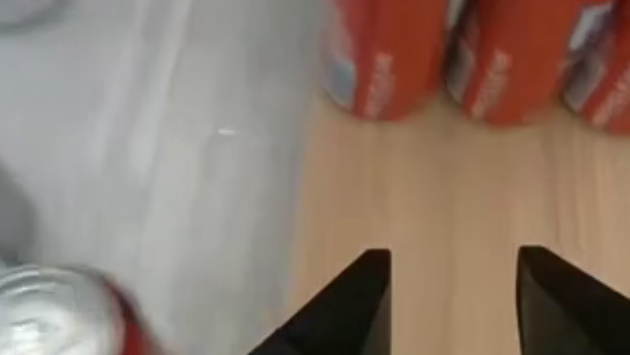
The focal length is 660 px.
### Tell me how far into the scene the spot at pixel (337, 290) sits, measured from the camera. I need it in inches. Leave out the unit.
3.4

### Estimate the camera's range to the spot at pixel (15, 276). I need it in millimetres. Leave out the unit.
229

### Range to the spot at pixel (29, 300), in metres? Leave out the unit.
0.226

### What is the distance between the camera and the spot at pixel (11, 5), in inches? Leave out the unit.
16.0

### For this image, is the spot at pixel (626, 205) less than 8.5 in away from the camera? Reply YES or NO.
NO

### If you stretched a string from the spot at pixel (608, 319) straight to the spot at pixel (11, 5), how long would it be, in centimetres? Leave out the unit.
41.2

